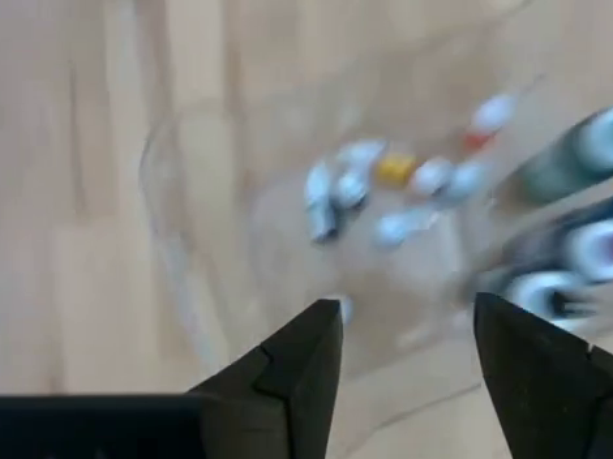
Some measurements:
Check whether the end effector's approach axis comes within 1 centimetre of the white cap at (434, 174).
no
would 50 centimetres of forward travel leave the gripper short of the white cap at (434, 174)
no
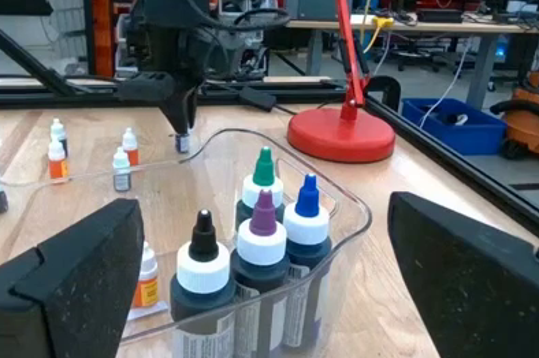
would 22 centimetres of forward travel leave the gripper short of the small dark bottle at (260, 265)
no
